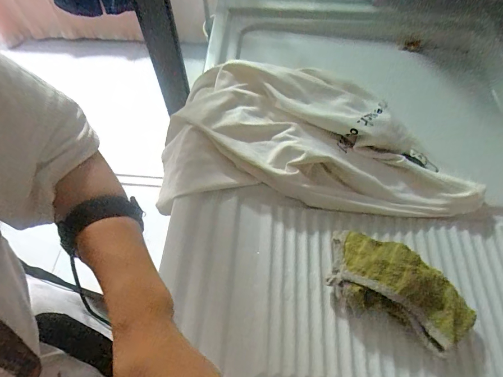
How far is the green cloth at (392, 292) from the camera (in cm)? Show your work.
Edge pixels: (331, 250), (474, 324)
True size ≈ 17.8 cm
Apparent size = √((474 - 331)² + (324 - 250)²) = 161 px
Focal length ≈ 330 px
Distance = focal length × true size / apparent size = 330 × 17.8 / 161 = 36.5 cm
